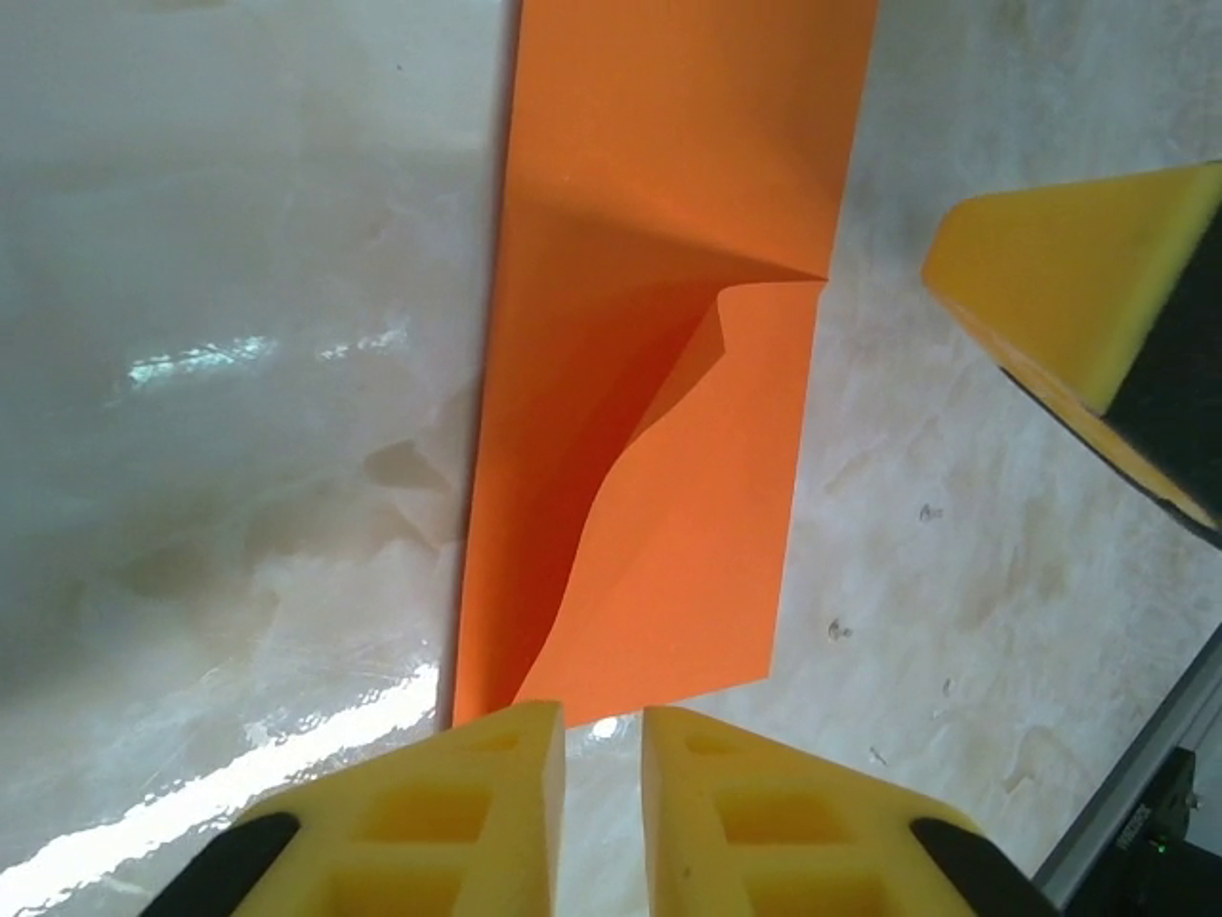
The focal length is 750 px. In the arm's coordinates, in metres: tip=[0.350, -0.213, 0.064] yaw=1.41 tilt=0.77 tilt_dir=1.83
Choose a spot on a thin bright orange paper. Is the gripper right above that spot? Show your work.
Thin bright orange paper: pixel (680, 128)
Spot straight below the gripper: (420, 628)
Offset right in the image ~ 0.059 m
Offset up in the image ~ 0.091 m
Image right, in the arm's axes = (cos(yaw), sin(yaw)) = (cos(1.41), sin(1.41)) = (0.160, 0.987)
Image up, in the arm's axes = (-sin(yaw), cos(yaw)) = (-0.987, 0.160)
Move = offset right * image right + offset up * image up = 0.059 * (0.160, 0.987) + 0.091 * (-0.987, 0.160) = (-0.080, 0.073) m
Target = tip + move = (0.350, -0.213) + (-0.080, 0.073) = (0.270, -0.140) m
Distance to move = sqrt((-0.080)**2 + 0.073**2) = 0.108 m
Lined up (within 0.02 m)? 0.108 >= 0.02, so no
